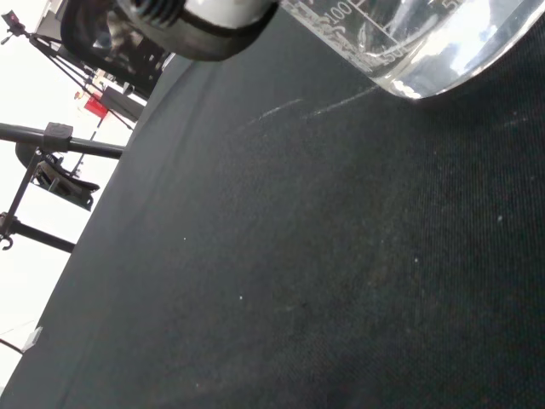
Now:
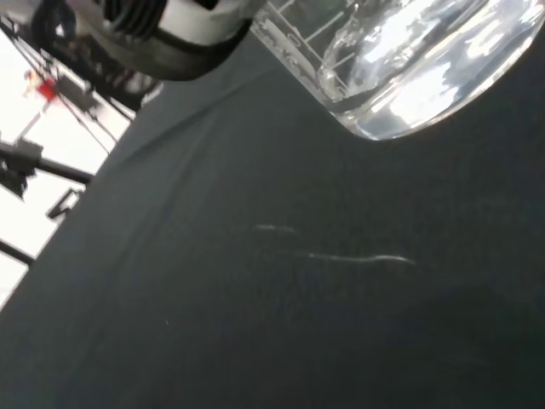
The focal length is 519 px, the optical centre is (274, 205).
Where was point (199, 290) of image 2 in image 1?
[213, 195]
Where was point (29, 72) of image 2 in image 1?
[77, 92]
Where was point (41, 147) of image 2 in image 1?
[70, 127]
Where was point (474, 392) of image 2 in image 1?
[523, 158]
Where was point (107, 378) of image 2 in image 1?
[135, 307]
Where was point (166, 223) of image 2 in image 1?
[183, 153]
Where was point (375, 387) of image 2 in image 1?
[397, 205]
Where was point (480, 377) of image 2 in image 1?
[529, 138]
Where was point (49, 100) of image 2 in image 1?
[103, 118]
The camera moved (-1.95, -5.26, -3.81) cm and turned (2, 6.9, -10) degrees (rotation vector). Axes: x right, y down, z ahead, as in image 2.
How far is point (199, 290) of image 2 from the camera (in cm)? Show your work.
Same point in image 1: (213, 195)
Lens distortion: small
Corrected for the turn = (213, 195) rotated by (-2, -6.9, 10) degrees = (150, 197)
Disparity in y = 197 - 290 = -93 px
Pixels from centre = 197 - 205 = -8 px
Depth = (focal length * move down - pixels from centre * move ahead) / disparity = (519 * (-5.26) - (-8) * (-3.81)) / (-93) = (-2729.94 - 30.48) / (-93) = -2760.42 / (-93) = 29.7 cm
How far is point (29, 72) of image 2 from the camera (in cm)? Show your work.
Same point in image 1: (77, 92)
Lens distortion: small
Corrected for the turn = (77, 92) rotated by (-2, -6.9, 10) degrees = (27, 66)
Disparity in y = 66 - 72 = -6 px, too small to triangulate
Depth ~ 512.8 cm
